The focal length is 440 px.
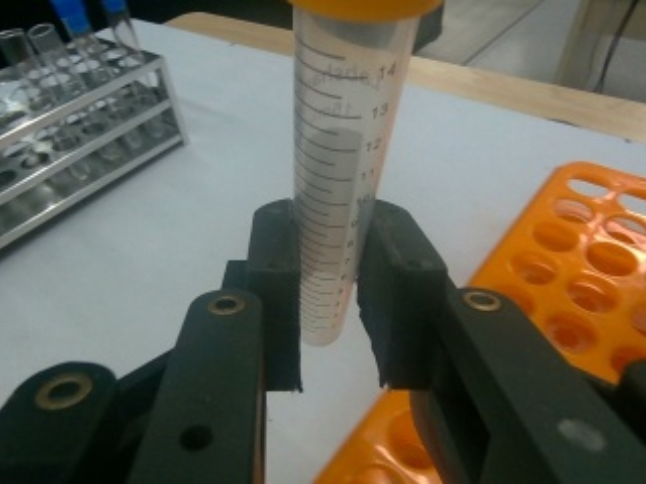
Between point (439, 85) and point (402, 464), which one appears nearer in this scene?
point (402, 464)

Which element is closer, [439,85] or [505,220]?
[505,220]

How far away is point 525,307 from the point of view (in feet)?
0.574

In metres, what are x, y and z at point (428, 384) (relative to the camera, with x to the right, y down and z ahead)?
(0.020, 0.026, 0.083)

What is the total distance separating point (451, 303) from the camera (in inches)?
2.95

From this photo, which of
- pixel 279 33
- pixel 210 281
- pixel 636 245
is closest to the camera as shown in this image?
pixel 636 245

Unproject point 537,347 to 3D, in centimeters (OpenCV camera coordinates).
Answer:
(3.0, 1.5, 6.4)

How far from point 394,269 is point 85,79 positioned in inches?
11.58

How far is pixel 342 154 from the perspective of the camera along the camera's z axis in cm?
6.9

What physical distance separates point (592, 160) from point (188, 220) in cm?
27.9

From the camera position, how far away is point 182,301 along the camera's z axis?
24.3cm

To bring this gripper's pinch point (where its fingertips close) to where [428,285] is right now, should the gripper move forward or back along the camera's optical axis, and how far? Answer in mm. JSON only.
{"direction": "back", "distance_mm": 35}

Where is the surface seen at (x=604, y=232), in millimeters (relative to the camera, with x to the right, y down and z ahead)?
(122, -4, 197)

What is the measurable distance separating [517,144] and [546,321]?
200 millimetres

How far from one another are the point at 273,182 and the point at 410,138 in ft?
0.374

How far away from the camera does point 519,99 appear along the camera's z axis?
41.3cm

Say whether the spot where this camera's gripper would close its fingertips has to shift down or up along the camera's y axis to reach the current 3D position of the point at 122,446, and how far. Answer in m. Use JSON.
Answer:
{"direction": "down", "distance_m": 0.022}

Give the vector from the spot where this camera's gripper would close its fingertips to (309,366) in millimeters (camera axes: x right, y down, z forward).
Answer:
(-8, 53, 99)

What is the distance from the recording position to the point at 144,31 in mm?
544

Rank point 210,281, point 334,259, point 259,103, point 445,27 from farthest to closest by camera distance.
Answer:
point 445,27
point 259,103
point 210,281
point 334,259

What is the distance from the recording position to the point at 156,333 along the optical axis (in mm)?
228

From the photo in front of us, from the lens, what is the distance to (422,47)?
1864 millimetres

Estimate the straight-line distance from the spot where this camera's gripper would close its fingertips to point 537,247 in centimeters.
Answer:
12.1

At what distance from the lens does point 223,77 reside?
0.439 metres

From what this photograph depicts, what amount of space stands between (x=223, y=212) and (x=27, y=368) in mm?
143

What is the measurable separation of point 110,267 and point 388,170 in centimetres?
19.8

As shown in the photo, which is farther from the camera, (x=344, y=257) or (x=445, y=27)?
(x=445, y=27)
